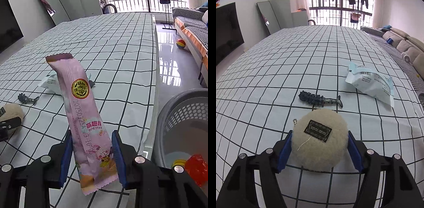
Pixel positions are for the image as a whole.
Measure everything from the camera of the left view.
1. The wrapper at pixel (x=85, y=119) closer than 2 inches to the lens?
No.
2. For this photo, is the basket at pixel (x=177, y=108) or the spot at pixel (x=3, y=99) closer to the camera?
Pretty sure it's the basket at pixel (x=177, y=108).
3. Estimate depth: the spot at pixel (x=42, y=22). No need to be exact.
It's 167 centimetres away.
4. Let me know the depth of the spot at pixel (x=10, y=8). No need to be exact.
I'd say 102 centimetres.
